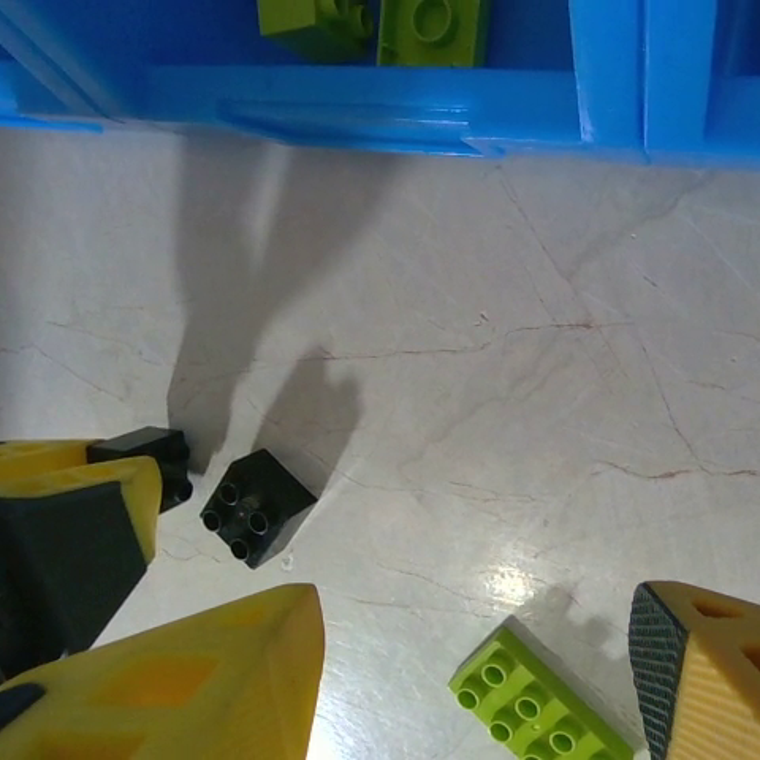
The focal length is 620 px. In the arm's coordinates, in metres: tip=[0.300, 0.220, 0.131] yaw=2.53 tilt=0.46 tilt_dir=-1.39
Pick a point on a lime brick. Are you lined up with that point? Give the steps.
Lime brick: at (539, 703)
Going straight down, the gripper lands at: (599, 439)
Error right in the picture ≈ -0.018 m
Error up in the picture ≈ -0.092 m
Picture right, in the arm's axes = (cos(yaw), sin(yaw)) = (cos(2.53), sin(2.53)) = (-0.819, 0.574)
Picture up, in the arm's axes = (-sin(yaw), cos(yaw)) = (-0.574, -0.819)
Move = error right * picture right + error up * picture up = -0.018 * (-0.819, 0.574) + (-0.092) * (-0.574, -0.819) = (0.068, 0.065) m
New position = tip + move = (0.300, 0.220) + (0.068, 0.065) = (0.368, 0.285) m
Length of the move = sqrt(0.068^2 + 0.065^2) = 0.094 m
Lined up (within 0.02 m)? 0.094 >= 0.02, so no
